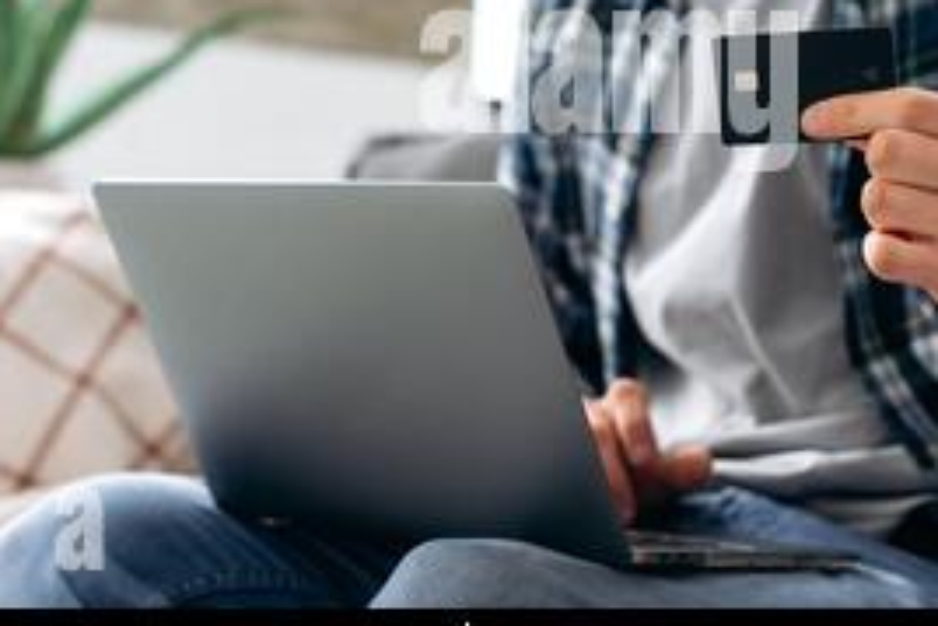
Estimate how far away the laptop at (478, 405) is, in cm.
66.0
